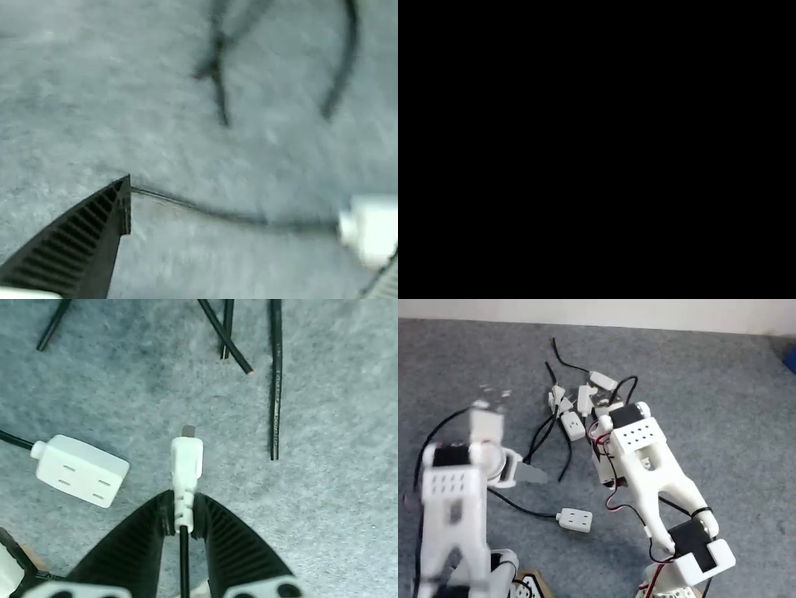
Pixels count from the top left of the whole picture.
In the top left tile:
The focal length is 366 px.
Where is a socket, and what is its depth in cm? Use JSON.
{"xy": [374, 230], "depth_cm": 18.0}
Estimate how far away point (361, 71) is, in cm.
19.1
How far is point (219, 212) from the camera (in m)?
0.21
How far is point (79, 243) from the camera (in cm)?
9.7
